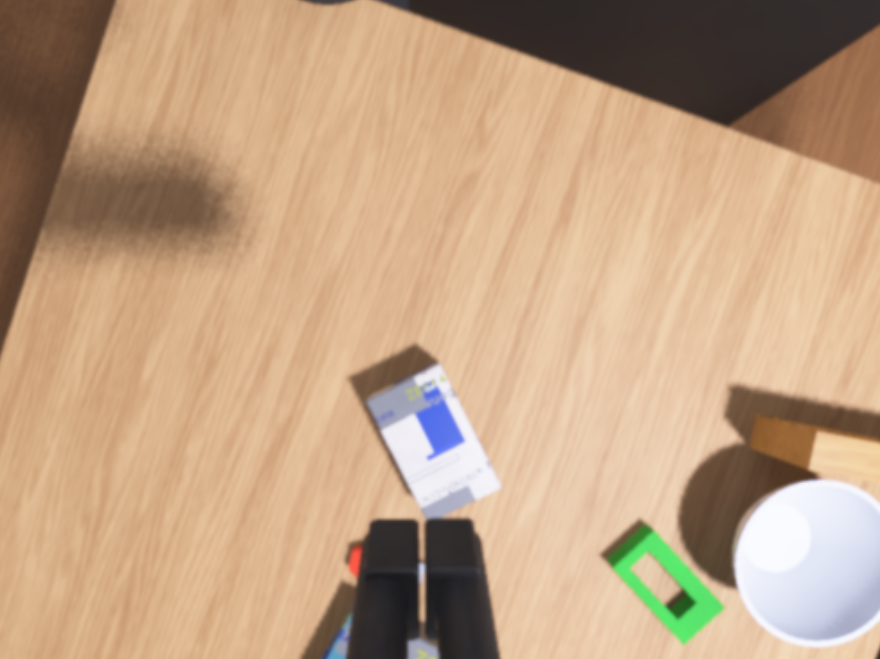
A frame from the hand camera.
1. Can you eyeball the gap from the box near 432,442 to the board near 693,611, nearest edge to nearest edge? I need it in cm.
about 8.6 cm
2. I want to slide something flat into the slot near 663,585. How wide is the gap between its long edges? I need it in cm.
about 1.6 cm
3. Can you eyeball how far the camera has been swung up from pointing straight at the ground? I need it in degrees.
about 1 deg
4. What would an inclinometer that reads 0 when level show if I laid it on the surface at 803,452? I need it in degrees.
about 88 deg
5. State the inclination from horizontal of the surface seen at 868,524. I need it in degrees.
about 65 deg
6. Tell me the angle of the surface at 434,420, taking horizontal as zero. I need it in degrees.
about 0 deg
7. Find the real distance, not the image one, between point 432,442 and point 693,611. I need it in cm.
about 18.7 cm
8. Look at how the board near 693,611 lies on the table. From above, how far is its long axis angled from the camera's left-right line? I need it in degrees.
about 47 deg
